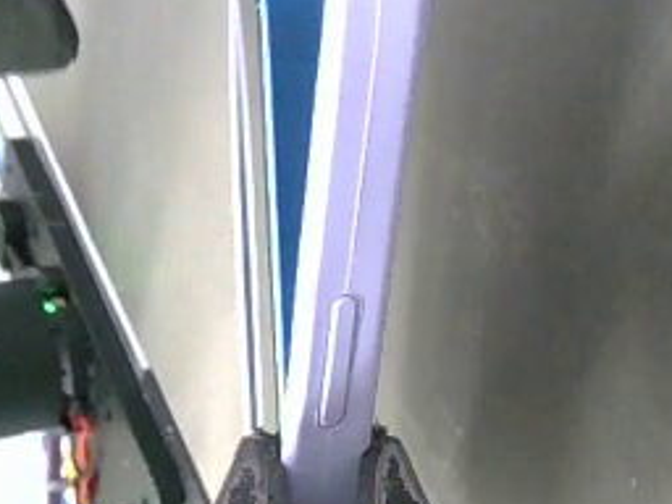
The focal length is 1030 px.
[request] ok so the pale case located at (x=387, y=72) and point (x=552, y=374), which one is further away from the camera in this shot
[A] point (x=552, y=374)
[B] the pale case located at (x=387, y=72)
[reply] A
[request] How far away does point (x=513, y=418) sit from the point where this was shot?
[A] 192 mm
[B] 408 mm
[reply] A
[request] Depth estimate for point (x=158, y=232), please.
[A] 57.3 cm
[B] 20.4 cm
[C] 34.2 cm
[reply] C
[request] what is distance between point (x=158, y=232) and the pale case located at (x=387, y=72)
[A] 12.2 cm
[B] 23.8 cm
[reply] B
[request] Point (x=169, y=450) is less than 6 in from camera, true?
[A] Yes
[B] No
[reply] B
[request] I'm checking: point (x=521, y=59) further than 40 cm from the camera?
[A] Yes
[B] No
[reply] B
